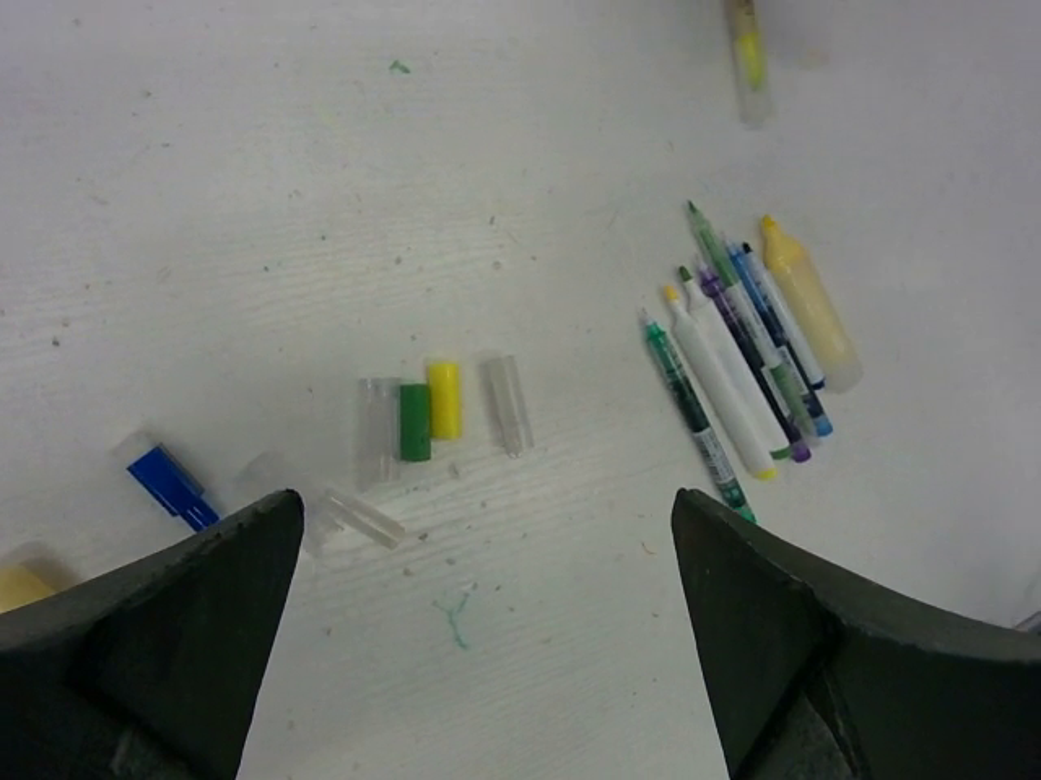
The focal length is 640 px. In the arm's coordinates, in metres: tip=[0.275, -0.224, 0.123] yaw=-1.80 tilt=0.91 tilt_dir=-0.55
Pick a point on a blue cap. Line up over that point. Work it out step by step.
Blue cap: at (156, 470)
Spot straight below the gripper: (402, 457)
Error right in the picture ≈ -0.083 m
Error up in the picture ≈ -0.001 m
Picture right, in the arm's axes = (cos(yaw), sin(yaw)) = (cos(-1.80), sin(-1.80)) = (-0.227, -0.974)
Picture up, in the arm's axes = (-sin(yaw), cos(yaw)) = (0.974, -0.227)
Move = error right × picture right + error up × picture up = -0.083 × (-0.227, -0.974) + (-0.001) × (0.974, -0.227) = (0.018, 0.081) m
New position = tip + move = (0.275, -0.224) + (0.018, 0.081) = (0.293, -0.143) m
Length of the move = √(0.018² + 0.081²) = 0.083 m
Lined up before moving (within 0.02 m)? 0.083 ≥ 0.02, so no
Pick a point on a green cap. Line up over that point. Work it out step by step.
Green cap: at (413, 397)
Spot straight below the gripper: (402, 457)
Error right in the picture ≈ 0.005 m
Error up in the picture ≈ 0.024 m
Picture right, in the arm's axes = (cos(yaw), sin(yaw)) = (cos(-1.80), sin(-1.80)) = (-0.227, -0.974)
Picture up, in the arm's axes = (-sin(yaw), cos(yaw)) = (0.974, -0.227)
Move = error right × picture right + error up × picture up = 0.005 × (-0.227, -0.974) + 0.024 × (0.974, -0.227) = (0.022, -0.010) m
New position = tip + move = (0.275, -0.224) + (0.022, -0.010) = (0.297, -0.234) m
Length of the move = √(0.022² + (-0.010)²) = 0.024 m
Lined up before moving (within 0.02 m)? 0.024 ≥ 0.02, so no
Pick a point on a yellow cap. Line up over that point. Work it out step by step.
Yellow cap: at (443, 374)
Spot straight below the gripper: (402, 457)
Error right in the picture ≈ 0.016 m
Error up in the picture ≈ 0.032 m
Picture right, in the arm's axes = (cos(yaw), sin(yaw)) = (cos(-1.80), sin(-1.80)) = (-0.227, -0.974)
Picture up, in the arm's axes = (-sin(yaw), cos(yaw)) = (0.974, -0.227)
Move = error right × picture right + error up × picture up = 0.016 × (-0.227, -0.974) + 0.032 × (0.974, -0.227) = (0.028, -0.023) m
New position = tip + move = (0.275, -0.224) + (0.028, -0.023) = (0.303, -0.247) m
Length of the move = √(0.028² + (-0.023)²) = 0.036 m
Lined up before moving (within 0.02 m)? 0.036 ≥ 0.02, so no
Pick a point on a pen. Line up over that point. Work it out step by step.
Pen: at (667, 358)
Spot straight below the gripper: (402, 457)
Error right in the picture ≈ 0.123 m
Error up in the picture ≈ 0.042 m
Picture right, in the arm's axes = (cos(yaw), sin(yaw)) = (cos(-1.80), sin(-1.80)) = (-0.227, -0.974)
Picture up, in the arm's axes = (-sin(yaw), cos(yaw)) = (0.974, -0.227)
Move = error right × picture right + error up × picture up = 0.123 × (-0.227, -0.974) + 0.042 × (0.974, -0.227) = (0.013, -0.129) m
New position = tip + move = (0.275, -0.224) + (0.013, -0.129) = (0.288, -0.353) m
Length of the move = √(0.013² + (-0.129)²) = 0.130 m
Lined up before moving (within 0.02 m)? 0.130 ≥ 0.02, so no
